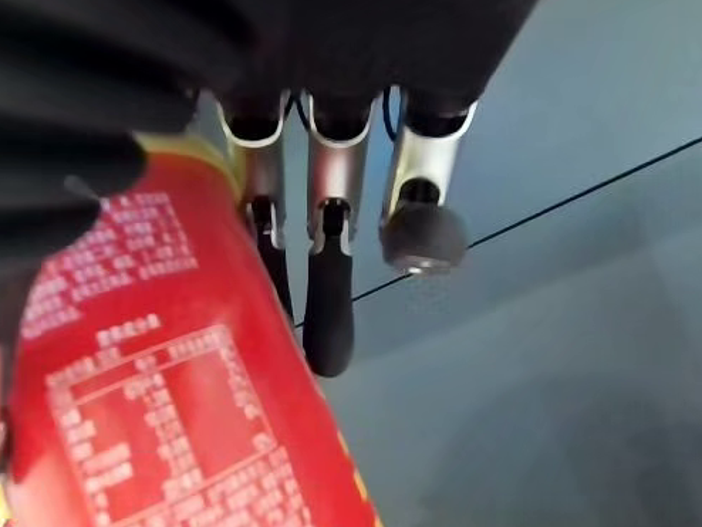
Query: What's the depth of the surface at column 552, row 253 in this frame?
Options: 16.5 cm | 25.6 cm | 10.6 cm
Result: 25.6 cm
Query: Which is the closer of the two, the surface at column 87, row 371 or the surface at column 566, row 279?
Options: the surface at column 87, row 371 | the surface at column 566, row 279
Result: the surface at column 87, row 371
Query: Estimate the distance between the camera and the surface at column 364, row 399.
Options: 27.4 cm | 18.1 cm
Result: 27.4 cm
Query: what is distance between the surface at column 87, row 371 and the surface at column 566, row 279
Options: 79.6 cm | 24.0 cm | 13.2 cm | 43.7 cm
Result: 24.0 cm
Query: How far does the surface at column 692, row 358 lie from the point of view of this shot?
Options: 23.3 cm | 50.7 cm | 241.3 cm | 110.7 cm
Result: 23.3 cm
